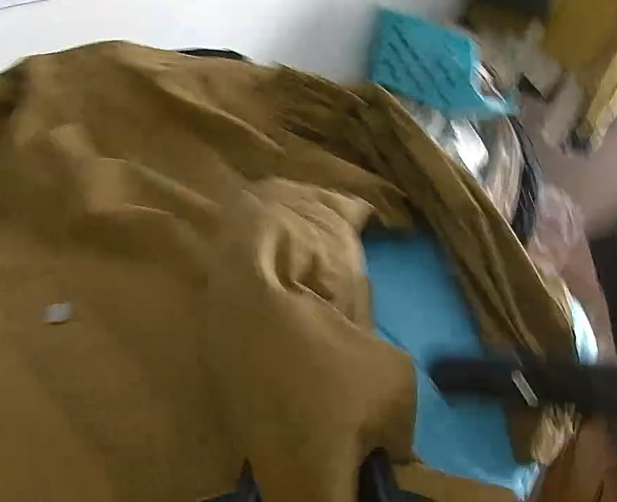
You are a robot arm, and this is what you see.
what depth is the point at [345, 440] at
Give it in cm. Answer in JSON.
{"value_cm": 9.8}
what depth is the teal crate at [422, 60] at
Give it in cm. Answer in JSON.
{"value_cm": 73.9}
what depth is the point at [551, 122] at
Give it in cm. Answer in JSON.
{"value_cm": 92.5}
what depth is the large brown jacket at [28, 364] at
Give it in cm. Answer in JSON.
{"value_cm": 16.8}
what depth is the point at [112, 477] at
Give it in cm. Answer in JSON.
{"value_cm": 14.2}
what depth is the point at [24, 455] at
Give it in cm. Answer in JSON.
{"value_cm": 13.7}
